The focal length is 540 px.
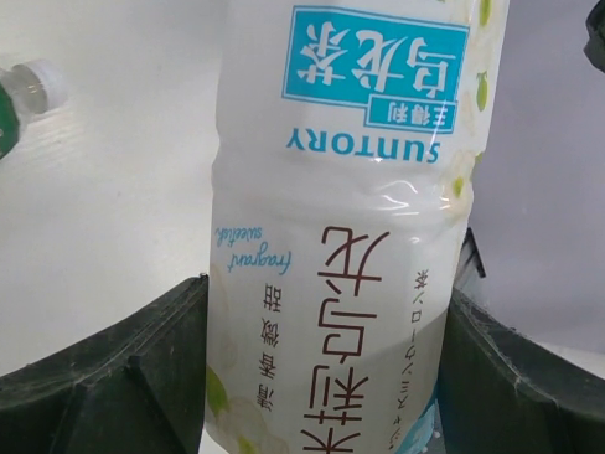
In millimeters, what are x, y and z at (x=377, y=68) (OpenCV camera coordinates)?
(14, -28, 95)

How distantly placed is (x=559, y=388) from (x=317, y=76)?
64mm

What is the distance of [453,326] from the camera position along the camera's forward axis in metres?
0.111

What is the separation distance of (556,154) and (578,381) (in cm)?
75.7

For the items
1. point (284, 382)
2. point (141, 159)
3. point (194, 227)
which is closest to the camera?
point (284, 382)

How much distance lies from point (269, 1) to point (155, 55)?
1.270 ft

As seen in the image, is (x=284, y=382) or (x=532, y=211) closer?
(x=284, y=382)

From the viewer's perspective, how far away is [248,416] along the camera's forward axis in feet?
0.398

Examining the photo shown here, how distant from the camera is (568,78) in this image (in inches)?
27.10

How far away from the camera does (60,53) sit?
39.0cm

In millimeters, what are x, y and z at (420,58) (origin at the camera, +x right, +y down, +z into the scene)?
(21, -30, 95)

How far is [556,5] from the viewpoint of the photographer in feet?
2.139

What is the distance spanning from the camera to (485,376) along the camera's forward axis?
0.087m

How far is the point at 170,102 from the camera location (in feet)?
1.504

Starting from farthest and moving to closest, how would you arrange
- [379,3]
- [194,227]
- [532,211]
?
1. [532,211]
2. [194,227]
3. [379,3]

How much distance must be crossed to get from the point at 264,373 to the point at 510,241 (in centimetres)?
82.0

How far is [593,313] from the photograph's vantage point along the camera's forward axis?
0.842 m

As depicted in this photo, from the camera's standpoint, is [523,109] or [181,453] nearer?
[181,453]

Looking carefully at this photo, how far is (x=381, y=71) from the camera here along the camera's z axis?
0.095 m

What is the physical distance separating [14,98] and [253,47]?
259 millimetres

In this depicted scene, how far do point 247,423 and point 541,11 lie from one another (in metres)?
0.704

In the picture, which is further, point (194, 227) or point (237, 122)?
point (194, 227)

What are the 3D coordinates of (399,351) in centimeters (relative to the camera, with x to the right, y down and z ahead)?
(2.1, 2.6, 11.3)
